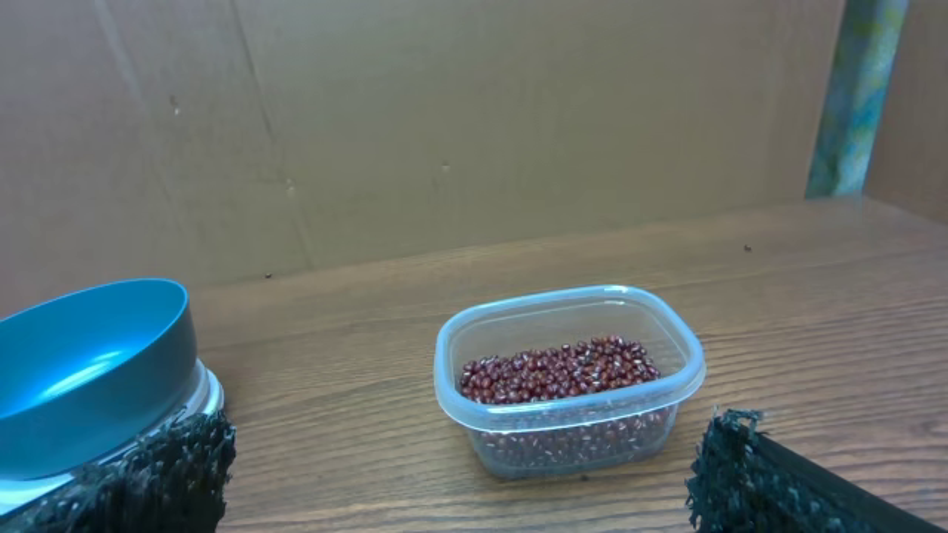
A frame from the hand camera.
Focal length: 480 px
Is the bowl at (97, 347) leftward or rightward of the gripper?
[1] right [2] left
2
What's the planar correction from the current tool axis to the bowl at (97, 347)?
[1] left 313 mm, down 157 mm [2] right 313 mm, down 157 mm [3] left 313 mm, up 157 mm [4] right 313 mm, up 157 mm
1
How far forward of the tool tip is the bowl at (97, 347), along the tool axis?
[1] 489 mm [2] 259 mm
2
